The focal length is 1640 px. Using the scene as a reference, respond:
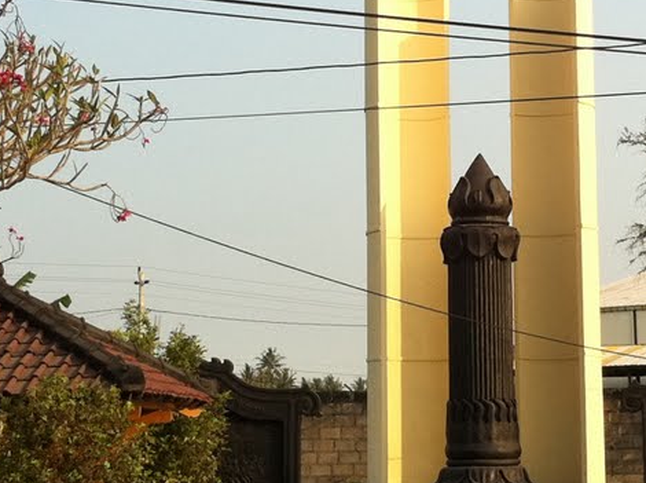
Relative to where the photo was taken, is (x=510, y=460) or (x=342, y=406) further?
(x=342, y=406)

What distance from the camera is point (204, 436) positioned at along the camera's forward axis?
1970cm

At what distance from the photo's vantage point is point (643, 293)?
178 feet

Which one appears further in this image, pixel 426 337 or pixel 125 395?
pixel 426 337

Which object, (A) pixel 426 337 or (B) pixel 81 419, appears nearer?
(B) pixel 81 419

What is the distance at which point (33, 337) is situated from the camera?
16.3 m

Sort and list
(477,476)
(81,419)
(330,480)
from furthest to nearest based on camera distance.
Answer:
1. (330,480)
2. (477,476)
3. (81,419)

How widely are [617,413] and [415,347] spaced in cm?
797

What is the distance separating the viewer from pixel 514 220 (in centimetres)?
2495

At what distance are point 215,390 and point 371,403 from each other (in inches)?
186

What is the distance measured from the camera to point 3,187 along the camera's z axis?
14.3 m

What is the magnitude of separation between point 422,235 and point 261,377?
25982mm

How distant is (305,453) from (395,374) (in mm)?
7157

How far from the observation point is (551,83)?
24.7 m

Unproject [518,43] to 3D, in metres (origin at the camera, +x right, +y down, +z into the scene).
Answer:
(2.73, -2.76, 22.64)

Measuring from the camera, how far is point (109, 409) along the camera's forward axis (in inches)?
596

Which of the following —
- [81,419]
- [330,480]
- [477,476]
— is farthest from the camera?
[330,480]

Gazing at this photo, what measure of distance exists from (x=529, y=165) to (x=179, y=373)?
8.25 meters

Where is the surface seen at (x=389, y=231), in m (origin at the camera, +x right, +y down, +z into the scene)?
(0.99, -0.14, 24.34)

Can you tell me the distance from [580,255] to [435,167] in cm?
277

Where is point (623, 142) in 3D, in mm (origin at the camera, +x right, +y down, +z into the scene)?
(6364, -2087, 34373)

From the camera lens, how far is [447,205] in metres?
24.7

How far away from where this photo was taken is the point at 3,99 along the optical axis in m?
14.0
